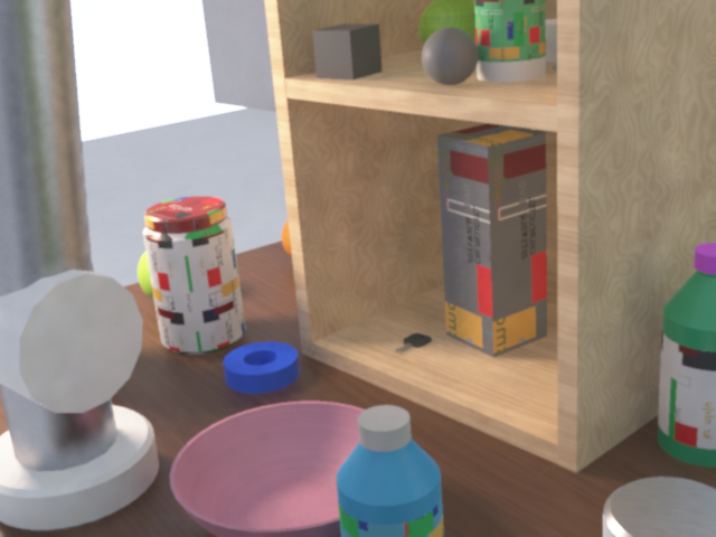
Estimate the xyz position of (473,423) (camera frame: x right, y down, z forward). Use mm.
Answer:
(94, 126, 760)

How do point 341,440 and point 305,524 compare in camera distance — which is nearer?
point 305,524

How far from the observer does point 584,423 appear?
0.684 m

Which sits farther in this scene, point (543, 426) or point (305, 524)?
point (543, 426)

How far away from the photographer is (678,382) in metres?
0.678

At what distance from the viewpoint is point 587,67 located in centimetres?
59.4

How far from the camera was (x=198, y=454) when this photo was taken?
68.5cm

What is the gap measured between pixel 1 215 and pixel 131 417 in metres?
0.208

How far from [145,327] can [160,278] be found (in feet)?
0.397

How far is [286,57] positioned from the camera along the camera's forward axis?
31.82 inches

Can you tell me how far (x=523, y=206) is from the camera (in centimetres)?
81.3

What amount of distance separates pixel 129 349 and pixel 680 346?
396mm

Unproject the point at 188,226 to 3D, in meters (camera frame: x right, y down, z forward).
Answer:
(-0.161, -0.040, 0.884)

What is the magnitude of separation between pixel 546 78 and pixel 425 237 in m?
0.301

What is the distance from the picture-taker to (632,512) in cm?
58.5

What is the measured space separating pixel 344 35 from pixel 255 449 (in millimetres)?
340

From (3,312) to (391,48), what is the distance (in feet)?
1.459

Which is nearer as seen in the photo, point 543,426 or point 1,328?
point 1,328

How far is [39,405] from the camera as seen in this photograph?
2.172ft

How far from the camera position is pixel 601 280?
0.658 meters

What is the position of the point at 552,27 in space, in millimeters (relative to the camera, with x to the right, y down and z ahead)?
(158, -196, 764)
